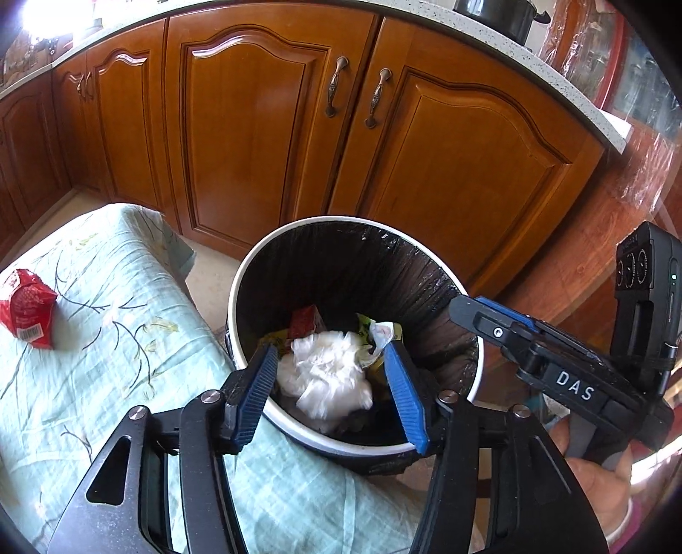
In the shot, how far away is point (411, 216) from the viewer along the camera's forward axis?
0.486 meters

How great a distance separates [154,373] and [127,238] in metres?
0.145

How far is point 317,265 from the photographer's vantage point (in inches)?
10.04

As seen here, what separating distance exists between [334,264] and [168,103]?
1.872 ft

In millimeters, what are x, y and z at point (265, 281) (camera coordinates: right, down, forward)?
(-51, 1, 210)

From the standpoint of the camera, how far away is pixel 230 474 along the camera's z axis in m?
0.117

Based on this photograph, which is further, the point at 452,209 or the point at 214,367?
the point at 452,209

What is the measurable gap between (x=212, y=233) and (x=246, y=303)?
2.036 feet

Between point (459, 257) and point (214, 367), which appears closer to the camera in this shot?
point (214, 367)

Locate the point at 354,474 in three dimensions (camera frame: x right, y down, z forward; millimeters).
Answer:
(17, 131, 141)

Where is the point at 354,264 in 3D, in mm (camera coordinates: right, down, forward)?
(26, -16, 265)

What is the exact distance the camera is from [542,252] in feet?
1.557

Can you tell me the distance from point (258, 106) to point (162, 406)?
0.488m

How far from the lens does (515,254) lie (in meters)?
0.446

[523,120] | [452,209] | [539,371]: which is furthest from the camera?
[452,209]

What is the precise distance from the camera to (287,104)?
1.270ft

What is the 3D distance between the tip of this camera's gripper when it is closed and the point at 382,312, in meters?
0.167

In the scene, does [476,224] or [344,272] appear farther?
[476,224]

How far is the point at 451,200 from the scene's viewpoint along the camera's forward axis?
43.2cm

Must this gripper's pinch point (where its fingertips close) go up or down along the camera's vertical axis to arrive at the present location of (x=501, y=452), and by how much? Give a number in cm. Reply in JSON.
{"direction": "down", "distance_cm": 1.9}

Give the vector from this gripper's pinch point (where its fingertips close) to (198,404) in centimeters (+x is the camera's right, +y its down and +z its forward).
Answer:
(-4.1, 0.5, -6.0)

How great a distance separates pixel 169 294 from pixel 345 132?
37.9cm

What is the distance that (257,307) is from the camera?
20.4 cm

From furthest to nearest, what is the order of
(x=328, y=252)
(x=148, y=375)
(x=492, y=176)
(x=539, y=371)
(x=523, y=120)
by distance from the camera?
(x=492, y=176) → (x=523, y=120) → (x=328, y=252) → (x=148, y=375) → (x=539, y=371)

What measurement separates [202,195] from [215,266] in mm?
229

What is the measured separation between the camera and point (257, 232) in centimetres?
64.3

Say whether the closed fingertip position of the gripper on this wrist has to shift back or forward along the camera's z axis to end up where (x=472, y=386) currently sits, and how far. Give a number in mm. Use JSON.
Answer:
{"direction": "forward", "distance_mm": 27}
